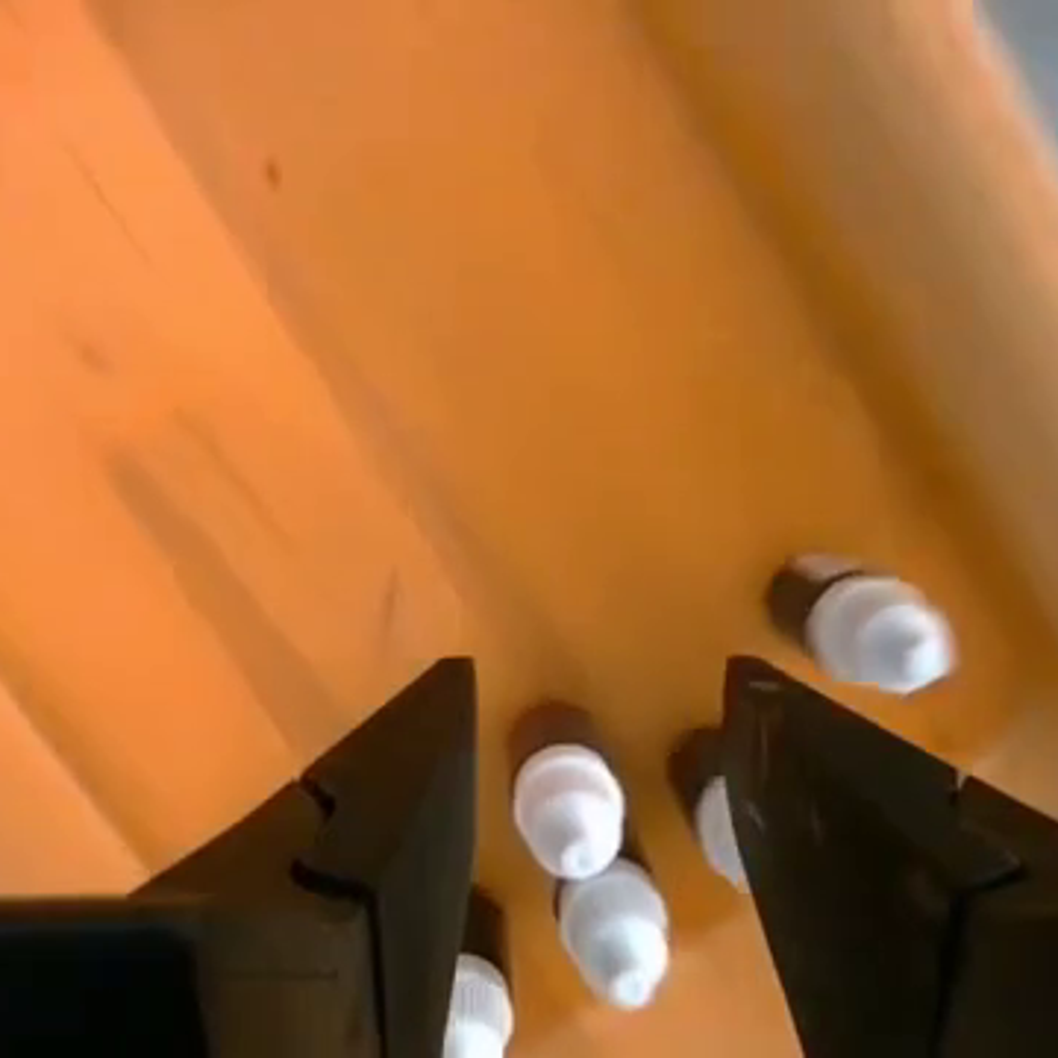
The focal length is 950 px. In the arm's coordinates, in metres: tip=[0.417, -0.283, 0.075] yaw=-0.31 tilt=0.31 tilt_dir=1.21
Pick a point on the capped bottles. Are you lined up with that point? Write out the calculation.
Capped bottles: at (568, 803)
Where the gripper would land: (566, 607)
Error right in the image ~ -0.002 m
Error up in the image ~ -0.026 m
Image right, in the arm's axes = (cos(yaw), sin(yaw)) = (cos(-0.31), sin(-0.31)) = (0.952, -0.305)
Image up, in the arm's axes = (-sin(yaw), cos(yaw)) = (0.305, 0.952)
Move = error right * image right + error up * image up = -0.002 * (0.952, -0.305) + (-0.026) * (0.305, 0.952) = (-0.010, -0.024) m
New position = tip + move = (0.417, -0.283) + (-0.010, -0.024) = (0.407, -0.307) m
Distance to move = sqrt((-0.010)**2 + (-0.024)**2) = 0.026 m
Lined up (within 0.02 m)? 0.026 >= 0.02, so no
